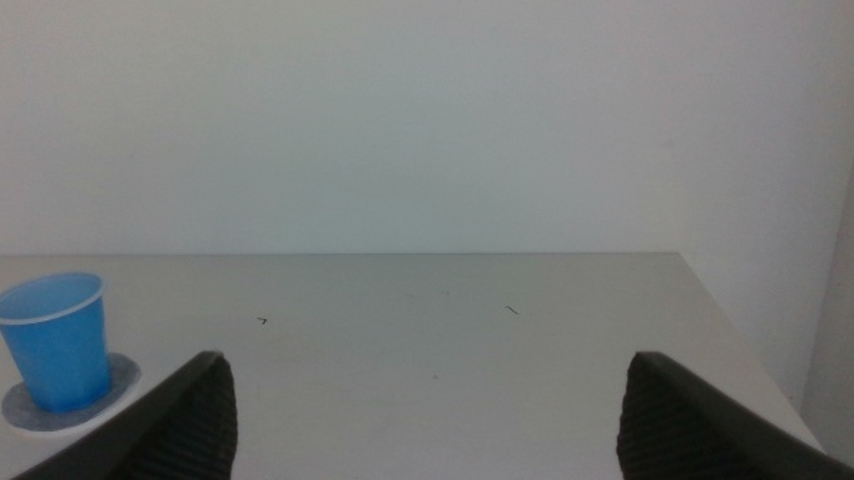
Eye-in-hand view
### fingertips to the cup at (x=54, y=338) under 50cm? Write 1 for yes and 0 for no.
1

